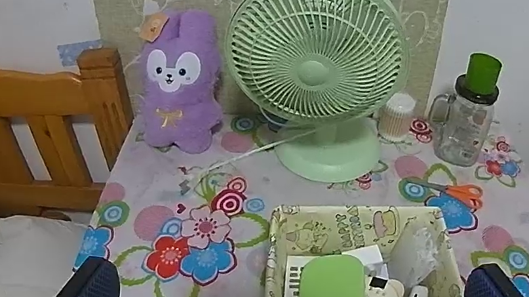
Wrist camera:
Q1. Compared to the pale yellow-green patterned box at (297, 228), does the purple plush rabbit lie to the left or the right in this wrist-camera image?
A1. left

Q2. From the camera's view, compared with the purple plush rabbit, is the green desk fan right or left?
A2. right

Q3. Compared to the pale yellow-green patterned box at (297, 228), is the green desk fan down or up on screen?
A3. up

